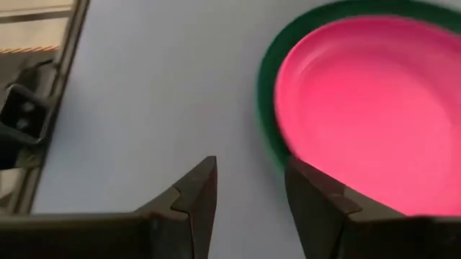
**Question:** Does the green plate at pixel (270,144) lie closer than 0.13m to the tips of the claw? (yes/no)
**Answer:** Yes

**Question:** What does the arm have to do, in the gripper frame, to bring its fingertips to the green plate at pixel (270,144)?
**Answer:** 0.023m right / 0.024m down / 0.083m forward

